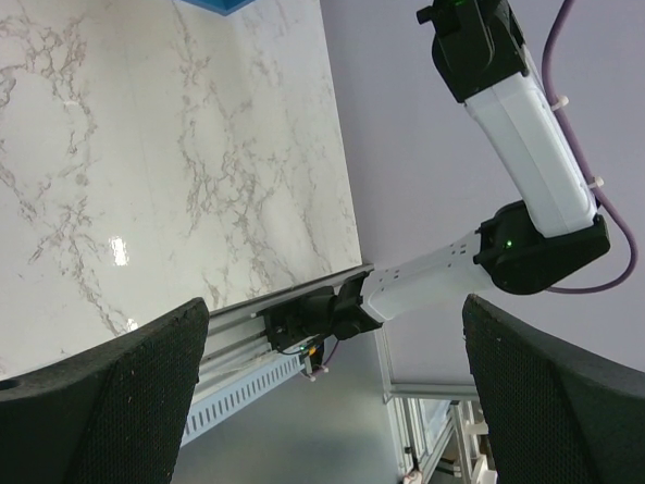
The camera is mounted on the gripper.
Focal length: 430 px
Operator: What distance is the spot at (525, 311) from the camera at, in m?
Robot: 0.825 metres.
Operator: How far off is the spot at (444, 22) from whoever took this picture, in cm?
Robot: 31.5 centimetres.
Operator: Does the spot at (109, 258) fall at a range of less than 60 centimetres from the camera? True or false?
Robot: True.
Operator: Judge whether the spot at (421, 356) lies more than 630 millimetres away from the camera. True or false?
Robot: True.
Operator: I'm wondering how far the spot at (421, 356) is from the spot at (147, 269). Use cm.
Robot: 65.2 centimetres.
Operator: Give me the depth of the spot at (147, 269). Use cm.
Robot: 48.9 centimetres.
